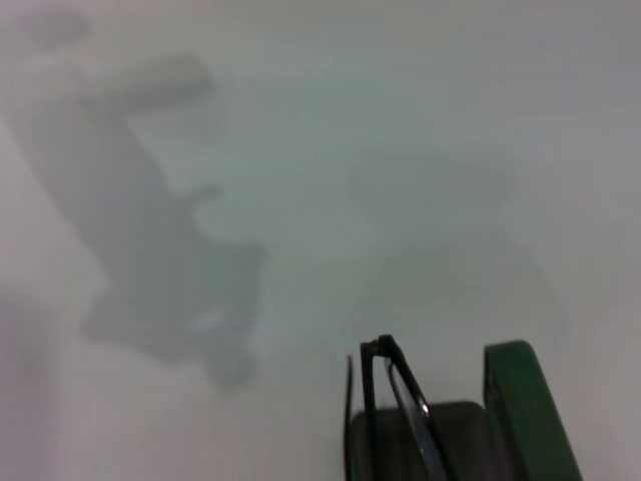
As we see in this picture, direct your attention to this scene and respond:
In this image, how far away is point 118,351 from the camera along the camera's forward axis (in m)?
0.294

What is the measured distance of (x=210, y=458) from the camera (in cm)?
27.1

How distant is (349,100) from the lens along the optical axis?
37.8cm

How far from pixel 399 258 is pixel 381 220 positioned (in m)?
0.025

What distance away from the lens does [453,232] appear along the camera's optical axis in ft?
1.099

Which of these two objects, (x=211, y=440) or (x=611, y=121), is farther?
(x=611, y=121)

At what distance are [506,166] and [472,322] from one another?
103 mm

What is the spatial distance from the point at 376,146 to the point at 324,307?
0.108m

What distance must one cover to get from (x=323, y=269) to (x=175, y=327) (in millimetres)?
80

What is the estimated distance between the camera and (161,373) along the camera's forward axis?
0.950 feet

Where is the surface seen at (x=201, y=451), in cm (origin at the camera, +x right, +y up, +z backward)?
(-5.6, -9.4, -27.3)

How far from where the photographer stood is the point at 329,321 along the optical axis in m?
0.307

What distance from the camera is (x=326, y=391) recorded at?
28.9cm

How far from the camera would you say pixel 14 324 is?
0.298m

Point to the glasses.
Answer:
(370, 391)

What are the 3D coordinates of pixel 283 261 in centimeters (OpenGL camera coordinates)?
(-2.3, -1.0, -32.2)
